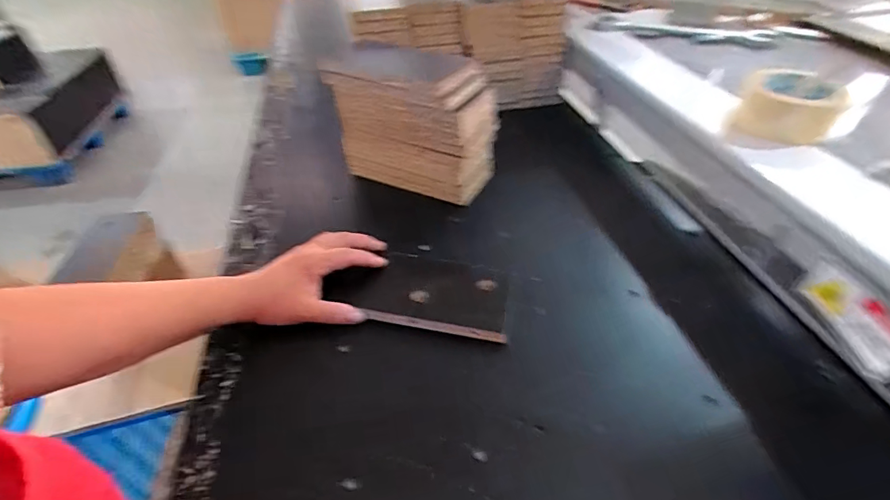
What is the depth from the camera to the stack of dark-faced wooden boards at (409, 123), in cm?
61.8
